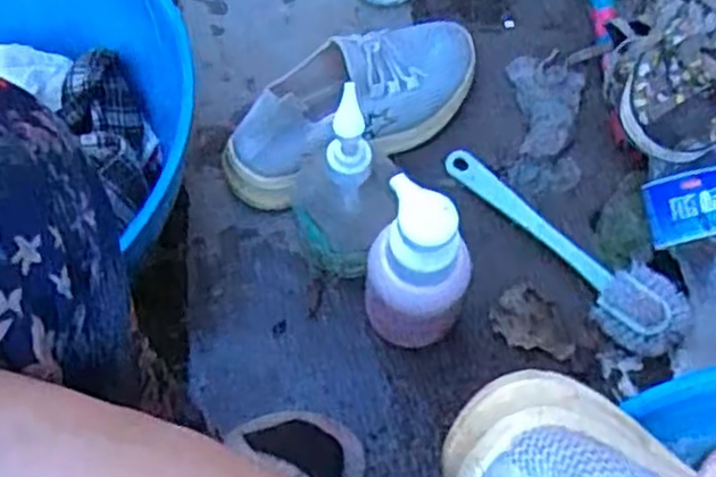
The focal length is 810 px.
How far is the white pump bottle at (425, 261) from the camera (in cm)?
53.2
